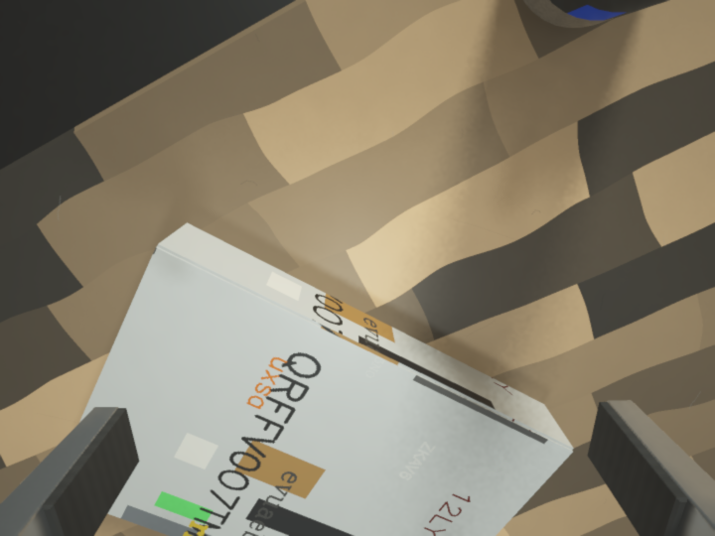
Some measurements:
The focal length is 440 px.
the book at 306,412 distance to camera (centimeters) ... 17.2
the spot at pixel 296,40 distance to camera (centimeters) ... 15.3
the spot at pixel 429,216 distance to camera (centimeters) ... 17.7
